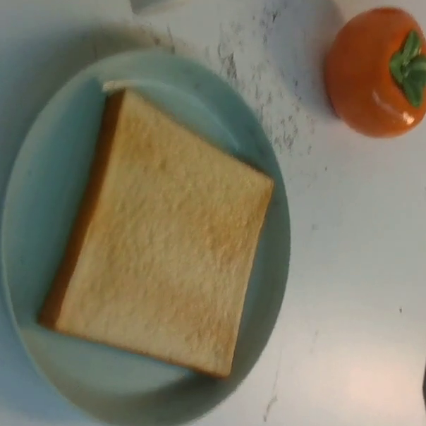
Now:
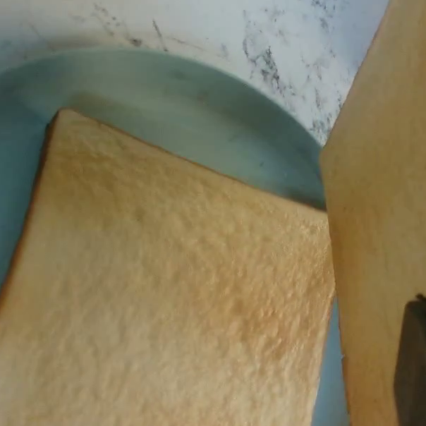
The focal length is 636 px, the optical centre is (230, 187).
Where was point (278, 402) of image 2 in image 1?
[226, 289]
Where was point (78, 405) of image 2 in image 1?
[127, 277]
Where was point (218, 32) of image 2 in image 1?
[204, 38]
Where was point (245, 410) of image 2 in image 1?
[209, 291]
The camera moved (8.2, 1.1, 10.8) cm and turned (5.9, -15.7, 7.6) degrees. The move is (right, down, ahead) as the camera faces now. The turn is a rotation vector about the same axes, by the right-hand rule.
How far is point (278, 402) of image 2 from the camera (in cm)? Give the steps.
In image 1: (226, 289)
Lens distortion: small
Corrected for the turn = (226, 289) rotated by (-5.9, 15.7, -7.6) degrees = (425, 351)
Disparity in x = 425 - 278 = 147 px
Pixels from centre = 425 - 230 = 195 px
Depth = (focal length × move right - pixels from centre × move ahead) / disparity = (636 × 8.2 - 195 × 10.8) / 147 = (5215.2 - 2106) / 147 = 3109.2 / 147 = 21.2 cm
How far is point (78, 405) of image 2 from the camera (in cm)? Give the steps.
In image 1: (127, 277)
Lens distortion: small
Corrected for the turn = (127, 277) rotated by (-5.9, 15.7, -7.6) degrees = (319, 346)
Disparity in x = 319 - 78 = 241 px
Pixels from centre = 319 - 230 = 89 px
Depth = (focal length × move right - pixels from centre × move ahead) / disparity = (636 × 8.2 - 89 × 10.8) / 241 = (5215.2 - 961.2) / 241 = 4254 / 241 = 17.7 cm
